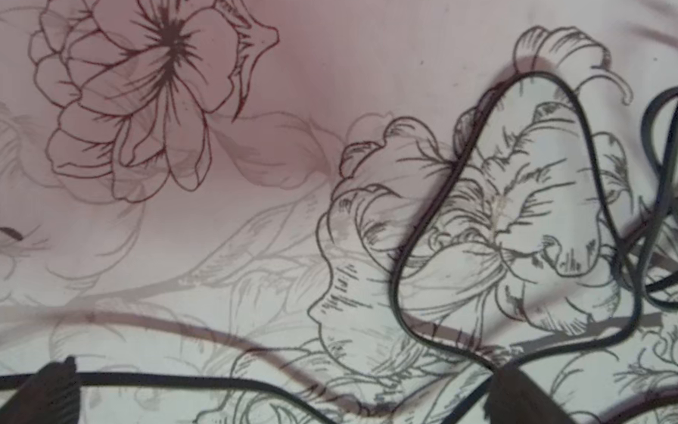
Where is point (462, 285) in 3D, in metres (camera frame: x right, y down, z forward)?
(0.032, 0.017, 0.149)

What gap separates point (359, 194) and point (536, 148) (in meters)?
0.051

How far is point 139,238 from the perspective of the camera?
12.1 cm

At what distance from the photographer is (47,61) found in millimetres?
106

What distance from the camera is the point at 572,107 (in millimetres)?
146

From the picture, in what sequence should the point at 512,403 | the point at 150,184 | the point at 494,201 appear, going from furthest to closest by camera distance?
the point at 494,201 → the point at 150,184 → the point at 512,403

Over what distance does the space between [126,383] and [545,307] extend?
0.372 ft

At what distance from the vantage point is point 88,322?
0.123 metres

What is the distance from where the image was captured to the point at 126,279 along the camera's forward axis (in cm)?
12.3

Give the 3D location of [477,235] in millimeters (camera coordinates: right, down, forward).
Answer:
(36, 5, 147)

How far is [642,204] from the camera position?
6.27 inches

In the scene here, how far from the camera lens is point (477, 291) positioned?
0.494ft

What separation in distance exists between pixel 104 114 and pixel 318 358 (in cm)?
7.9

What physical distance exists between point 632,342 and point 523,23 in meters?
0.093

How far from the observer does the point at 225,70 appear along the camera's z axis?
11.7 centimetres

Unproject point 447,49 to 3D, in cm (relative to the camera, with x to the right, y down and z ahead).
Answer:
(2.8, -4.0, 13.2)

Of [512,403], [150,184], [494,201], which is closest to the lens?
[512,403]

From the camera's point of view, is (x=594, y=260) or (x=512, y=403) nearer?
(x=512, y=403)

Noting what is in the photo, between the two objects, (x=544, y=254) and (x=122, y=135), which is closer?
(x=122, y=135)

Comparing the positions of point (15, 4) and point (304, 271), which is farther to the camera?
point (304, 271)

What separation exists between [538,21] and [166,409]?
0.134 meters

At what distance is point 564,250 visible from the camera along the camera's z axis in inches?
6.11

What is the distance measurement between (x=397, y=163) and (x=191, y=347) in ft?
0.220
